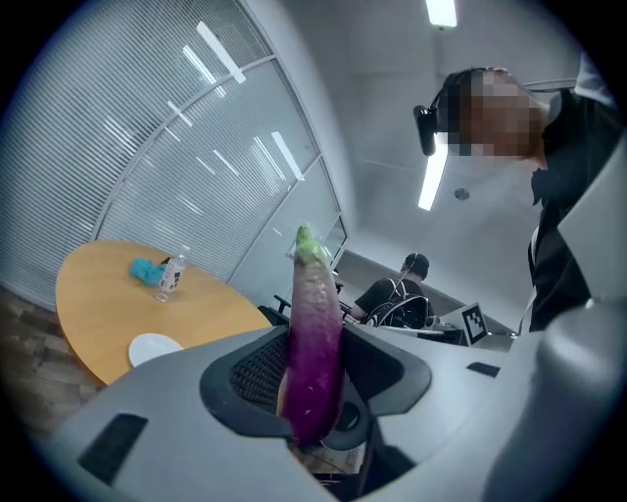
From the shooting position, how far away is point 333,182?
76.72 inches

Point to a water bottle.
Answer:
[172,276]

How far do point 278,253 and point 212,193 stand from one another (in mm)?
955

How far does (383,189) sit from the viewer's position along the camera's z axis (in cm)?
245.9

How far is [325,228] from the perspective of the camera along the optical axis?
233.0 cm

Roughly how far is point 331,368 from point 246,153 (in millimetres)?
1338

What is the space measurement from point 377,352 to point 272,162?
4.835ft

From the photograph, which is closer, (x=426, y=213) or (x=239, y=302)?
(x=239, y=302)

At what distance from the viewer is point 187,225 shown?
2.755 ft

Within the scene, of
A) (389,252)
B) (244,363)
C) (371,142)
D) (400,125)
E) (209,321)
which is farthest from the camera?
(389,252)

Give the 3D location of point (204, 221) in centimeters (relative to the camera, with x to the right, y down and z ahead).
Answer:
(-78.9, -23.4, 92.7)

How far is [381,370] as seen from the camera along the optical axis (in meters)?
0.058

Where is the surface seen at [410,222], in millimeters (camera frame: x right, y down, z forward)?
(1962, -627, 2633)

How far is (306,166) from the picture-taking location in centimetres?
152.3

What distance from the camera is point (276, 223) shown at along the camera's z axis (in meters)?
1.506

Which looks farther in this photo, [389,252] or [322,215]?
[389,252]

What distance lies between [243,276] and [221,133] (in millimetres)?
1231

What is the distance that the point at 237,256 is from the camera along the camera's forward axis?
127.4 cm

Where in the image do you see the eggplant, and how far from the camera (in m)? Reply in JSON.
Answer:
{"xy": [313, 343], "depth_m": 0.086}
